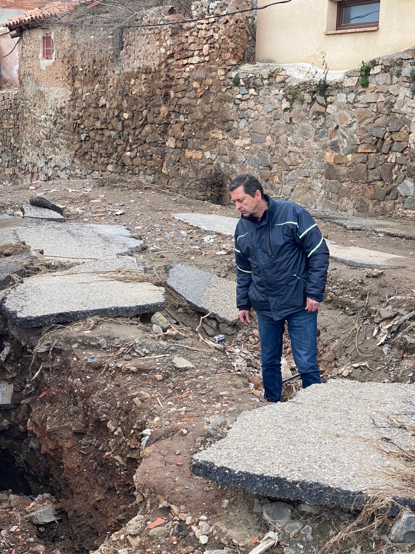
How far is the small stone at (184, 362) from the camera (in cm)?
371.1
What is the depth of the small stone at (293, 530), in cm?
219.7
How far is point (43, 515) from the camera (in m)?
3.41
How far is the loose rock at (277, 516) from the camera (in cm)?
226.2
